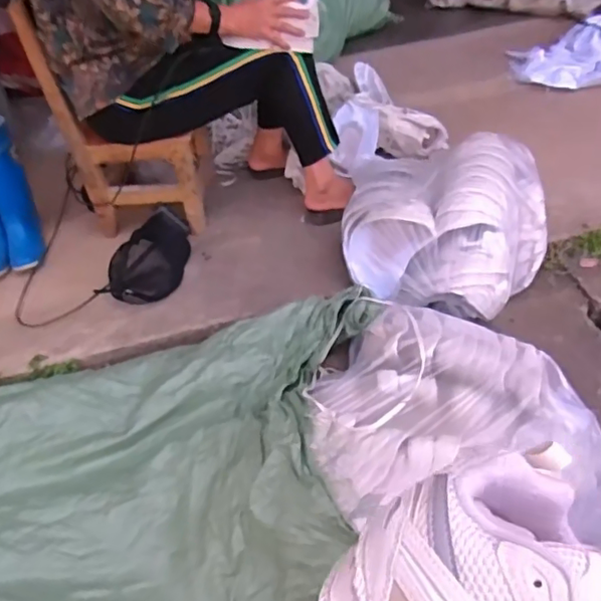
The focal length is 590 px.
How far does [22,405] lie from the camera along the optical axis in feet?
3.327

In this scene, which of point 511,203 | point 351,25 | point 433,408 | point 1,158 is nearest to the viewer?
point 433,408

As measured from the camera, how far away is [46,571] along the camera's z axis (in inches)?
35.35

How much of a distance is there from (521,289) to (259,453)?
707mm

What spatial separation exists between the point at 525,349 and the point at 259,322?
495 millimetres

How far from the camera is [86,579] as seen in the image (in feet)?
2.989

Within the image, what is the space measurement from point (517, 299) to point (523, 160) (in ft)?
1.013

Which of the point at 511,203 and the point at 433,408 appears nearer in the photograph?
the point at 433,408

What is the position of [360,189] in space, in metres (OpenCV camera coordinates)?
(0.130, -0.241, 1.289)

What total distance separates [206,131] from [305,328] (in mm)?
694

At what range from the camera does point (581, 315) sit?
4.304 feet

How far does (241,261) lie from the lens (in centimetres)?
141.4

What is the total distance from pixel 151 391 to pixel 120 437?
0.332 feet

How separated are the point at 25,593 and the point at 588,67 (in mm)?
2042

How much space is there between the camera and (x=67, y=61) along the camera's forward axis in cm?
116.2

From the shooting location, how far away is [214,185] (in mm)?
1614

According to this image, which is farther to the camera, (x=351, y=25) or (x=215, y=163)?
(x=351, y=25)

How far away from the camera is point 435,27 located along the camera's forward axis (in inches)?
88.74

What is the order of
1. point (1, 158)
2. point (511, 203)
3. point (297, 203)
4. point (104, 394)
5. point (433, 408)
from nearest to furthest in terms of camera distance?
1. point (433, 408)
2. point (104, 394)
3. point (511, 203)
4. point (1, 158)
5. point (297, 203)

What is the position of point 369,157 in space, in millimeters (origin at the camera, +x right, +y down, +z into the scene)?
(168, -349, 1446)

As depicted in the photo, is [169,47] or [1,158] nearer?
[169,47]

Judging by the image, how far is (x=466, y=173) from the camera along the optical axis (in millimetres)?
1194

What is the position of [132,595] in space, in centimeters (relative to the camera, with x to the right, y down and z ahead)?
(-25.6, 44.9, 90.3)
